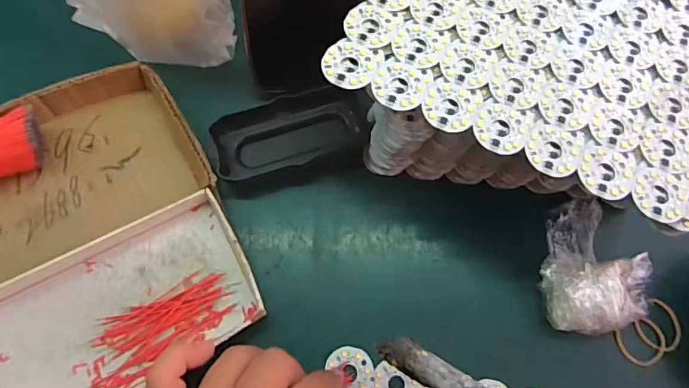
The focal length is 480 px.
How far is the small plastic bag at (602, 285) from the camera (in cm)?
33.7
